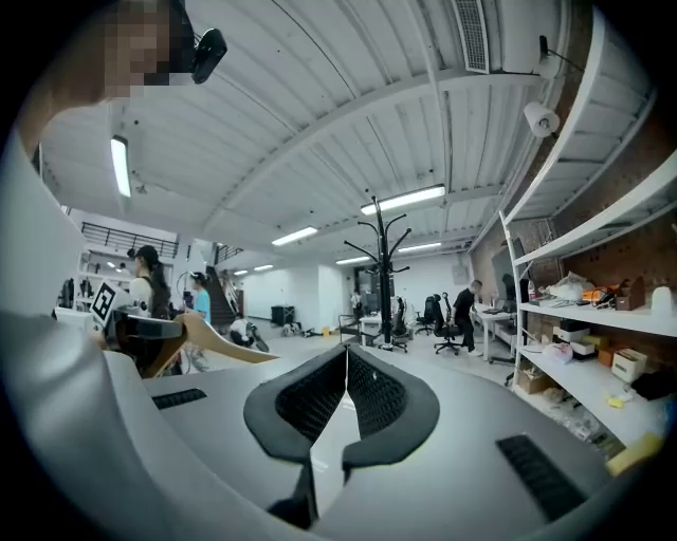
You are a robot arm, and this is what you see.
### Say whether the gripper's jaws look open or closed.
The jaws look mostly closed, with their tips meeting and a narrow gap between them nearer the camera.

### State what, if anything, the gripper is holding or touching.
The gripper is not holding anything.

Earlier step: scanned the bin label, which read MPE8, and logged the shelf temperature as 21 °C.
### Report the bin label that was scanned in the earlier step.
MPE8

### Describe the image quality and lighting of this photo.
The room is lit by ceiling lights, and the fisheye view is strongly distorted with dark corners and somewhat soft detail.

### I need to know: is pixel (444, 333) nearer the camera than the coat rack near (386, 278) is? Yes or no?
No

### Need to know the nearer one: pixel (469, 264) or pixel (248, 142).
In this photo, of pixel (469, 264) and pixel (248, 142), the one closer to the camera is pixel (248, 142).

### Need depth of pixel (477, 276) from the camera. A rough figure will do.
Pixel (477, 276) lies at roughly 14ft from the camera.

